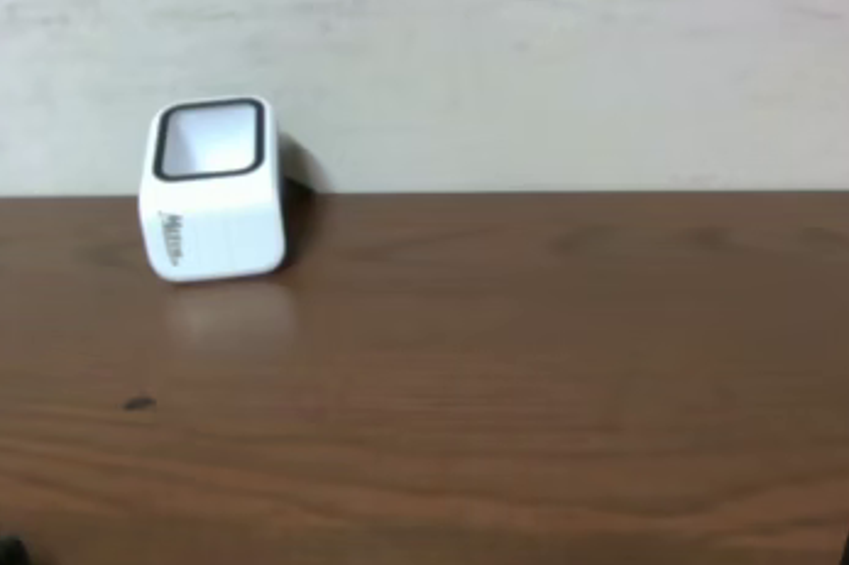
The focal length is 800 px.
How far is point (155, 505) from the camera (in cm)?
34.5
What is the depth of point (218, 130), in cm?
53.3
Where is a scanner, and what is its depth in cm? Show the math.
Position in the image: (211, 187)
Endpoints: (139, 196), (285, 183)
Apparent span = √((285 - 139)² + (196 - 183)²) = 147 px
Actual span ≈ 9.1 cm
Distance from the camera = focal length × actual span / apparent span = 800 × 9.1 / 147 = 49.5 cm
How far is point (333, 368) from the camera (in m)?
0.426
